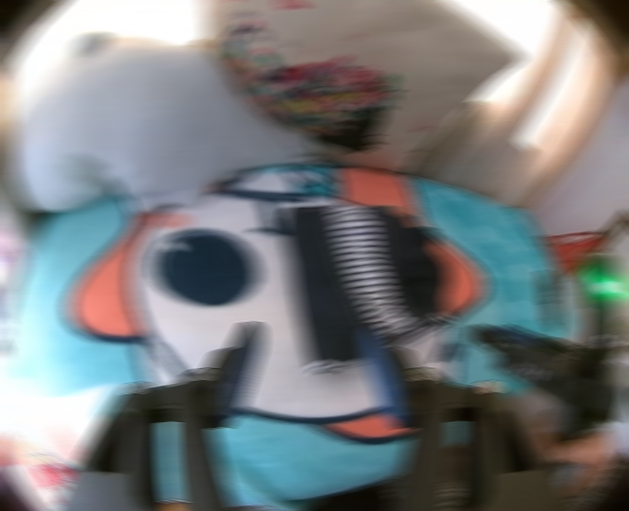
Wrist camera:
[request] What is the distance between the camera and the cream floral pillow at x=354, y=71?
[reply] ~18.0 cm
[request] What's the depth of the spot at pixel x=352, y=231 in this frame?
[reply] ~21.7 cm
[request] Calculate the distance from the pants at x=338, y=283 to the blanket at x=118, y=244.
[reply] ~24.0 cm
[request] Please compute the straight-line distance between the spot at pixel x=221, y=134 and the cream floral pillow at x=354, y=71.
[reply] ~15.6 cm
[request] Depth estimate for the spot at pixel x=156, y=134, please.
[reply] ~17.7 cm
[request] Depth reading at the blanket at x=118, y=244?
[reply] ~20.3 cm
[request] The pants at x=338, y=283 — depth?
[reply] ~19.9 cm
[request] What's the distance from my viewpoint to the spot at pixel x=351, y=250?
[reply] ~21.3 cm
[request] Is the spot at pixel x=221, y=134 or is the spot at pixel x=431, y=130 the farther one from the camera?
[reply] the spot at pixel x=431, y=130
